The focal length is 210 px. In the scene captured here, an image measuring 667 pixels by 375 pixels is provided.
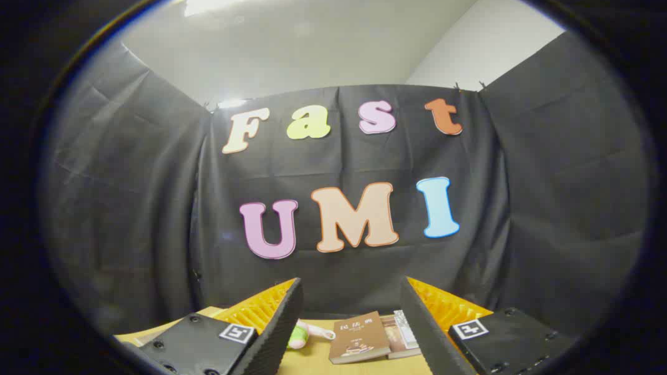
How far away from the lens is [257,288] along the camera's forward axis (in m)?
0.846

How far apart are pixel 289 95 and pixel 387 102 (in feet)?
2.032

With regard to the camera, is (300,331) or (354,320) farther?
(354,320)

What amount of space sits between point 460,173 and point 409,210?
0.347 m

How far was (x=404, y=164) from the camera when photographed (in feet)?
3.086

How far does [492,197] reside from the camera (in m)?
0.786

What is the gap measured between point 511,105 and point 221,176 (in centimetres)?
164.5

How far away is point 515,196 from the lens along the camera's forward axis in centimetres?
69.7

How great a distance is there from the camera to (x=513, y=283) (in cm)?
56.1

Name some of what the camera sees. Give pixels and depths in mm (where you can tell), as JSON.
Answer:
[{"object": "wooden table", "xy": [300, 374]}, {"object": "small green-and-white toy", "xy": [300, 335], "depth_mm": 430}]

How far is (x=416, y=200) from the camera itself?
887mm

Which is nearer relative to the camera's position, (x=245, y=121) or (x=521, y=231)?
(x=521, y=231)

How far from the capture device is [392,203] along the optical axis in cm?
90.3

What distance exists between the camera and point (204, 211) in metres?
0.974

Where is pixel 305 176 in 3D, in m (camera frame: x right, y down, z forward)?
(-0.138, -0.060, 0.993)

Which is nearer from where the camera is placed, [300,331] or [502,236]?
[300,331]

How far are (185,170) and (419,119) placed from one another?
53.41 inches

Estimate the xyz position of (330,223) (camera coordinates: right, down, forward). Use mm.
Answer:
(-13, 186, 909)
